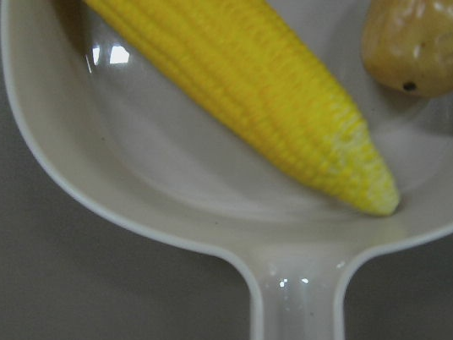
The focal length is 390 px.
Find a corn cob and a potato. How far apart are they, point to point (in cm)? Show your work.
Corn cob: at (230, 52), depth ≈ 15.6 cm
Potato: at (423, 46), depth ≈ 14.9 cm
Offset in the image plane ≈ 7.4 cm
Depth offset = 15.6 - 14.9 = 0.7 cm
Distance = √(offset in the image plane² + depth offset²) = √(7.4² + 0.7²) = 7.4 cm
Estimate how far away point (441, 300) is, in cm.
21.1
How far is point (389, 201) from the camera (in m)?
0.174
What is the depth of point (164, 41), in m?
0.159
